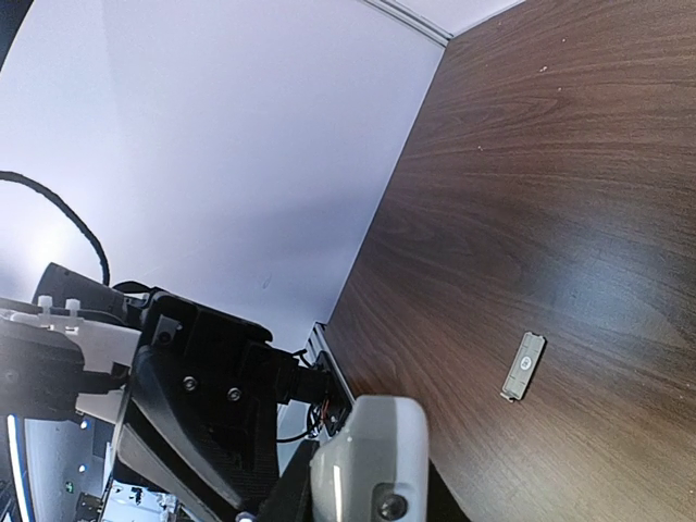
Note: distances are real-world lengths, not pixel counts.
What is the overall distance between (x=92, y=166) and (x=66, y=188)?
7.9 centimetres

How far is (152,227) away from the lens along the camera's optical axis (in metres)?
0.675

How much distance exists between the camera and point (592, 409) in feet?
0.691

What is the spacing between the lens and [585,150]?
29.2cm

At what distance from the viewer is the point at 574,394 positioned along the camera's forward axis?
23.0 cm

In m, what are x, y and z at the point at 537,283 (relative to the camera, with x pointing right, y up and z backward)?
(0.167, -0.022, -0.306)

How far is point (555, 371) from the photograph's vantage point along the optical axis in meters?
0.255

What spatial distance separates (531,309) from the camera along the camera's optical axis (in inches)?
11.92

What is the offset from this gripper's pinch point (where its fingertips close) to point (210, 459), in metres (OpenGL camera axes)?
(-0.047, -0.009, -0.008)

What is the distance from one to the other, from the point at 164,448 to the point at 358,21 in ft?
2.733

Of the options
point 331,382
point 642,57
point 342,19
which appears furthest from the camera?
point 342,19

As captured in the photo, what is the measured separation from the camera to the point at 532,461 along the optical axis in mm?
237

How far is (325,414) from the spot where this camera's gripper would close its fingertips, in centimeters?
53.9

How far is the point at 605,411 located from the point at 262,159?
2.265ft

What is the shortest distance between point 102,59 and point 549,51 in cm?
80.3

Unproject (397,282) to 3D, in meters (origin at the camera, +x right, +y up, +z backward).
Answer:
(0.067, -0.035, -0.555)

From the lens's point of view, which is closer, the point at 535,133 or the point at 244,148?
the point at 535,133

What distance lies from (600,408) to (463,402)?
151 mm

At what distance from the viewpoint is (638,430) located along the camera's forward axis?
171 mm

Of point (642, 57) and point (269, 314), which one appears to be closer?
point (642, 57)

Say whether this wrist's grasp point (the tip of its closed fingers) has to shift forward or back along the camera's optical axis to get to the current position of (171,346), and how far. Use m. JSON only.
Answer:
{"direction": "forward", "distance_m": 0.064}

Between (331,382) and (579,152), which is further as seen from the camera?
(331,382)

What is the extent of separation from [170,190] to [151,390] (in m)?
0.648

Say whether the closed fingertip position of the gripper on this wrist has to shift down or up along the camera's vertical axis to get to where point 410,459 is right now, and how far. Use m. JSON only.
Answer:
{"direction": "up", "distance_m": 0.020}

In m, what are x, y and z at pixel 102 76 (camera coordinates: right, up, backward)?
(-0.512, 0.373, -0.570)

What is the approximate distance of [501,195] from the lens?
0.394 metres

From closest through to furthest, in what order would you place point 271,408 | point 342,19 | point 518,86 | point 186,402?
point 186,402 < point 271,408 < point 518,86 < point 342,19
